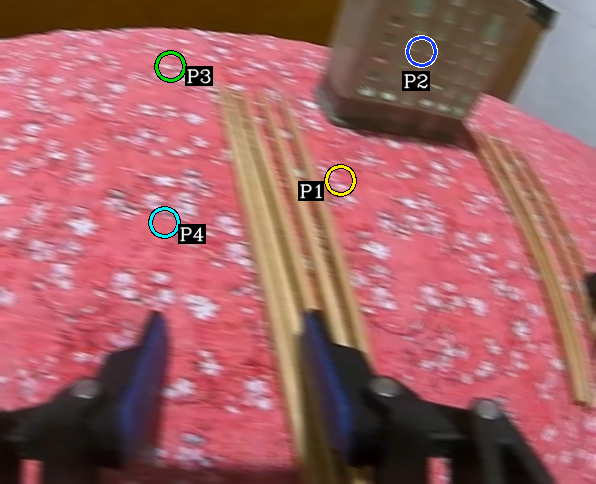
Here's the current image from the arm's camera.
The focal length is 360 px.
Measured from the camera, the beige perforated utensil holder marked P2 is 8.1 in away.
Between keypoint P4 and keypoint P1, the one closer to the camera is keypoint P4.
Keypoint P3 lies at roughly 9.7 in from the camera.
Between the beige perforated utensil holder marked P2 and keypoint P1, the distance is 4.3 in.
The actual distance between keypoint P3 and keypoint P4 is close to 6.4 in.
